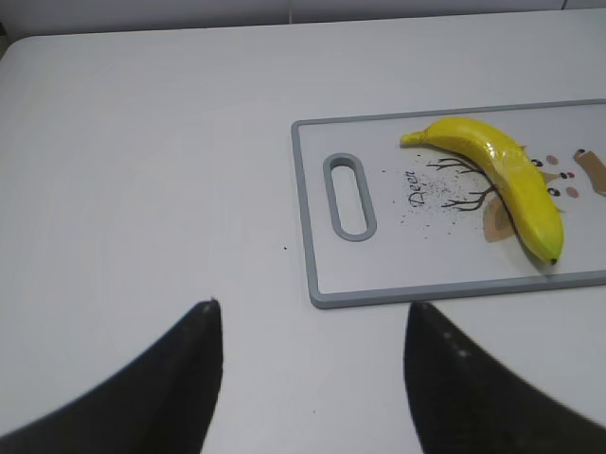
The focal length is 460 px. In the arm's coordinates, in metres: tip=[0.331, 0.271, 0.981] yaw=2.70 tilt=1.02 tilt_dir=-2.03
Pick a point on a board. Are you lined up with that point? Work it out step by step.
Board: at (312, 255)
Where the gripper would land, going straight down: below the picture
Gap right in the picture ≈ 0.011 m
Gap up in the picture ≈ 0.171 m
Picture right, in the arm's axes = (cos(yaw), sin(yaw)) = (cos(2.70), sin(2.70)) = (-0.904, 0.427)
Picture up, in the arm's axes = (-sin(yaw), cos(yaw)) = (-0.427, -0.904)
Move = gap right × picture right + gap up × picture up = 0.011 × (-0.904, 0.427) + 0.171 × (-0.427, -0.904) = (-0.083, -0.150) m
New position = tip + move = (0.331, 0.271) + (-0.083, -0.150) = (0.248, 0.121) m
Distance to move = √((-0.083)² + (-0.150)²) = 0.171 m
Lined up (within 0.02 m)? 0.171 ≥ 0.02, so no
